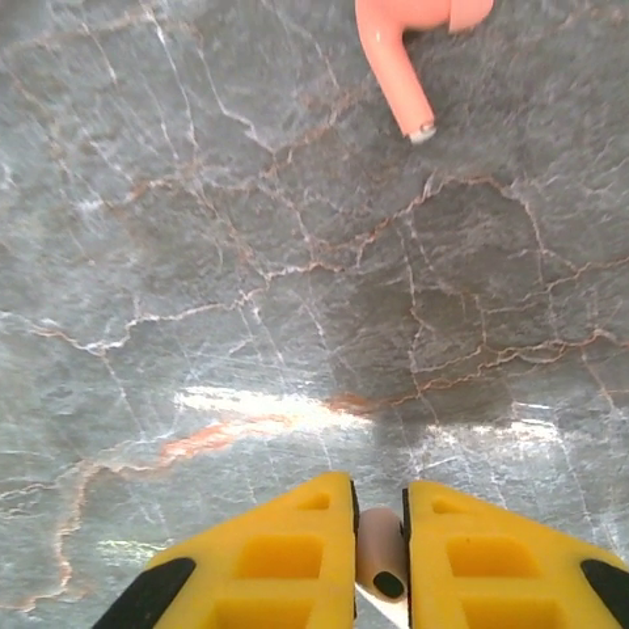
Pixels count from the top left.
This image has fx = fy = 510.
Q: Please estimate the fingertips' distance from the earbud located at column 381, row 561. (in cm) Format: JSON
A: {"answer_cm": 1.0}
